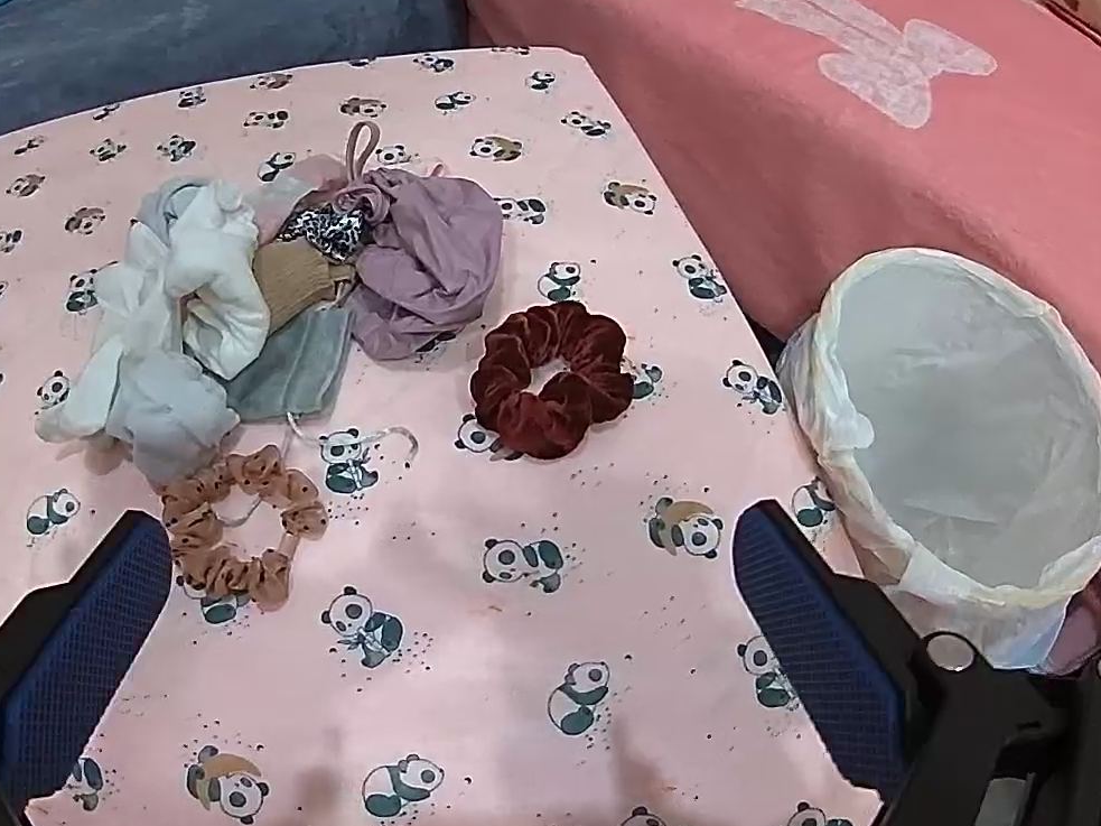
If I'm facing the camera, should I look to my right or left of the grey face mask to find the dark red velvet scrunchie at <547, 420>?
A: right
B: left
B
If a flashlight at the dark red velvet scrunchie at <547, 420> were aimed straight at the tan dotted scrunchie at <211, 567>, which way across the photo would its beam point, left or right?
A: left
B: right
A
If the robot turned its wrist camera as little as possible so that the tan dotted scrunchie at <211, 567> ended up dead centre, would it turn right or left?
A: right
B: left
B
